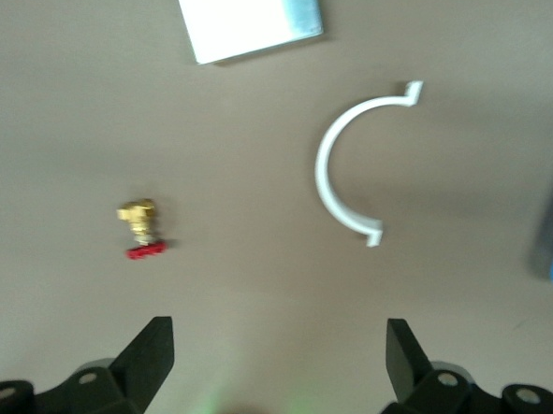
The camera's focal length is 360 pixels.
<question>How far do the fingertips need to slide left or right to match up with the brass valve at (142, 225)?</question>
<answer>20.0 centimetres to the left.</answer>
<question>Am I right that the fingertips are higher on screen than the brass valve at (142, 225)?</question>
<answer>No.</answer>
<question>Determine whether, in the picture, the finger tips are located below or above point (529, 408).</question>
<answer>Above.</answer>
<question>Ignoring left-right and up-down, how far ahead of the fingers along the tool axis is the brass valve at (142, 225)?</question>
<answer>Approx. 31.2 centimetres.</answer>
